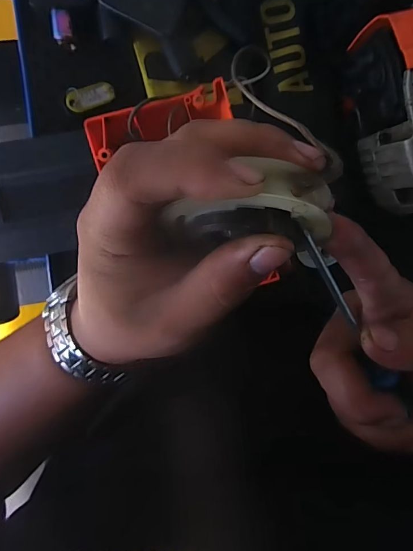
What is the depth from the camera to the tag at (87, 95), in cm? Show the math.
Edge pixels: (64, 102), (115, 92)
Actual size across the line of sight: about 5.2 cm
Apparent size = sqrt((115 - 64)^2 + (102 - 92)^2) = 52 px
Focal length: about 380 px
Distance from the camera = focal length * actual size / apparent size = 380 * 5.2 / 52 = 38.0 cm
